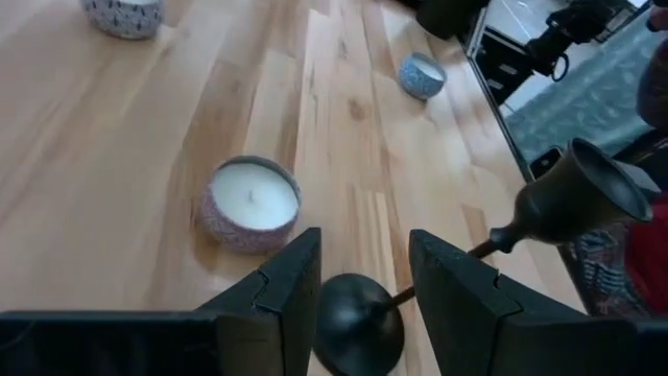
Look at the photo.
(1) Determine whether the small round patterned tin candle at column 252, row 202 is wider than 0.029 metres. Reply YES or NO.
Solution: YES
(2) Estimate how far from the lens the small round patterned tin candle at column 252, row 202 is. In m, please.
Solution: 0.215
